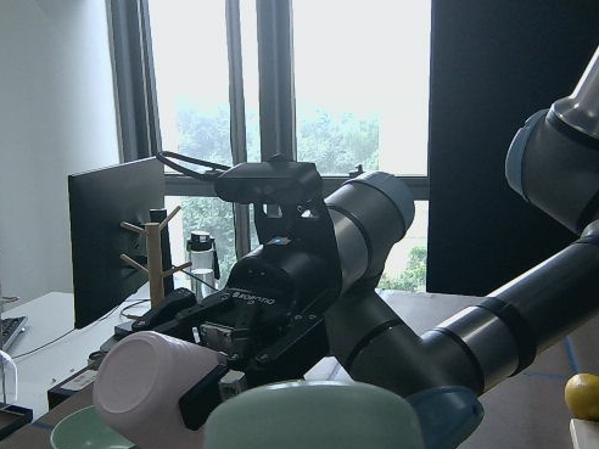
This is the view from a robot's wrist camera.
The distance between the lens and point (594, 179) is twenty-four inches.
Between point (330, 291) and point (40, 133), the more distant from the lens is point (40, 133).
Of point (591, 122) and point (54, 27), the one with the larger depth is point (54, 27).
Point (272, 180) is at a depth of seventeen inches.
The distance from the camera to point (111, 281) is fifty inches.
